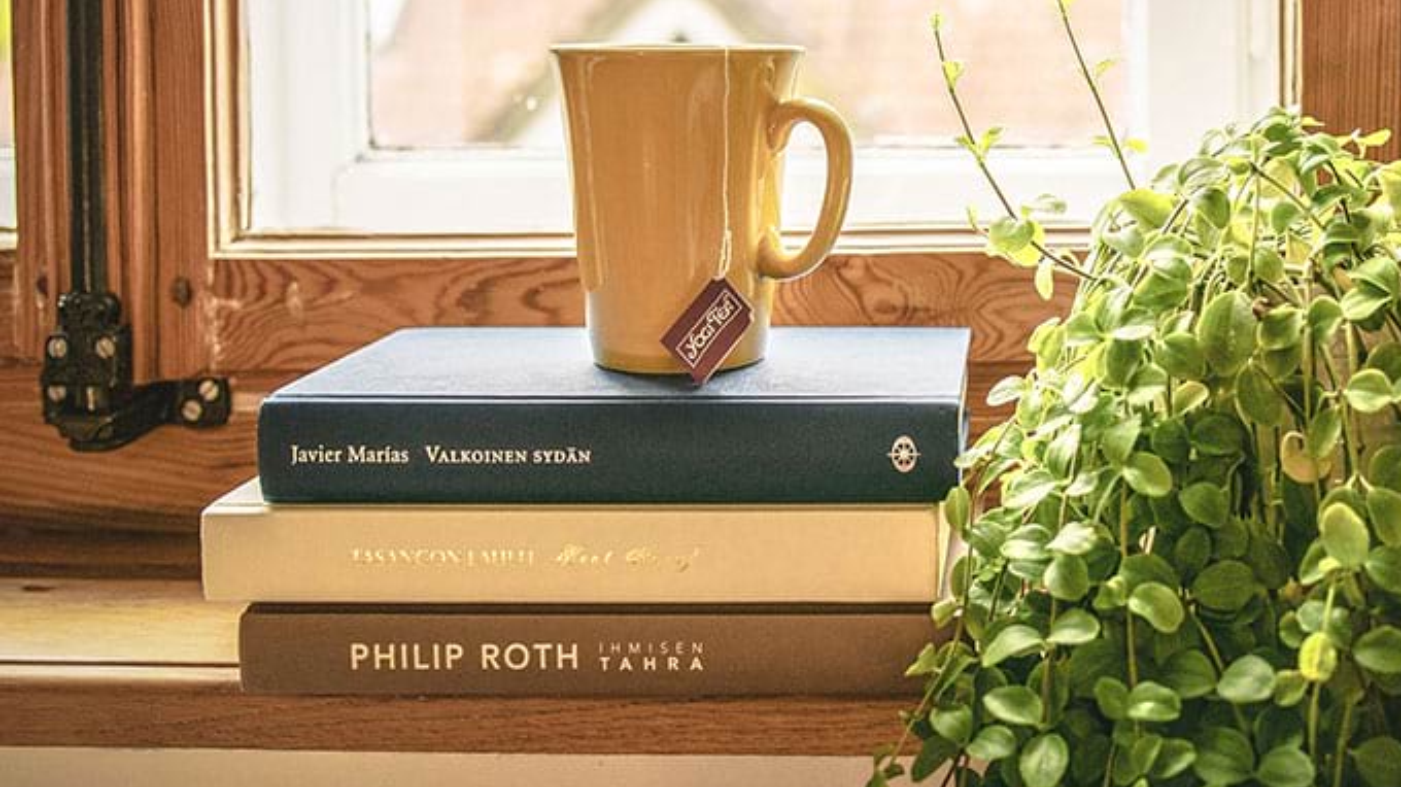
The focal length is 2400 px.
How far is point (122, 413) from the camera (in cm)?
81.7
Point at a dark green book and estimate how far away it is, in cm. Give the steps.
Location: (617, 421)
Opposite edges: (258, 433), (963, 415)
Apparent size = sqrt((963 - 258)^2 + (433 - 415)^2) = 705 px
True size: about 20.2 cm
Distance = focal length * true size / apparent size = 2400 * 20.2 / 705 = 68.8 cm
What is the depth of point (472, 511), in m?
0.686
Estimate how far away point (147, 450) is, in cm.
84.3
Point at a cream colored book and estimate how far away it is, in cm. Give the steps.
Location: (565, 549)
Opposite edges: (200, 549), (942, 555)
Apparent size = sqrt((942 - 200)^2 + (555 - 549)^2) = 742 px
True size: about 21.2 cm
Distance = focal length * true size / apparent size = 2400 * 21.2 / 742 = 68.6 cm
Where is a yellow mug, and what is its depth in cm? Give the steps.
Location: (685, 188)
Opposite edges: (656, 373), (705, 48)
Apparent size = sqrt((705 - 656)^2 + (373 - 48)^2) = 329 px
True size: about 9.9 cm
Distance = focal length * true size / apparent size = 2400 * 9.9 / 329 = 72.2 cm
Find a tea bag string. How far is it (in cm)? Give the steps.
Location: (726, 157)
Opposite edges: (724, 279), (728, 46)
Apparent size = sqrt((728 - 724)^2 + (279 - 46)^2) = 233 px
True size: about 7.0 cm
Distance = focal length * true size / apparent size = 2400 * 7.0 / 233 = 72.1 cm
